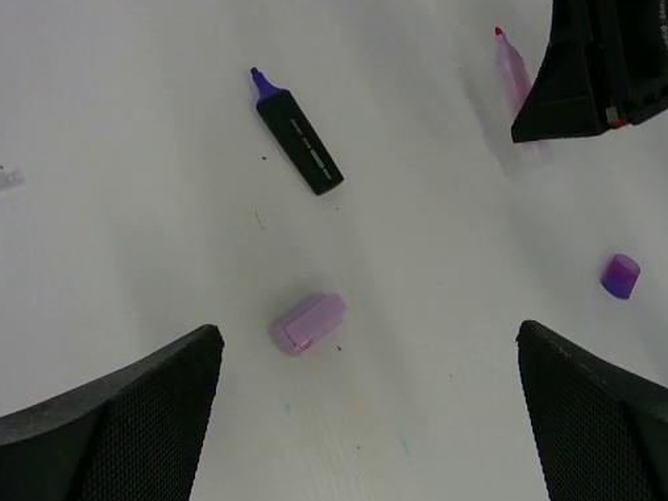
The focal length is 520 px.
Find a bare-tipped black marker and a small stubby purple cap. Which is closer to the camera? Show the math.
Bare-tipped black marker: at (277, 106), depth ~ 34.6 cm
Small stubby purple cap: at (622, 270), depth ~ 42.8 cm
Depths: 34.6 < 42.8
Closer to the camera: bare-tipped black marker
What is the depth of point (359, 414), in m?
0.326
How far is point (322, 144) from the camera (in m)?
0.356
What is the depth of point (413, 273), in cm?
36.8
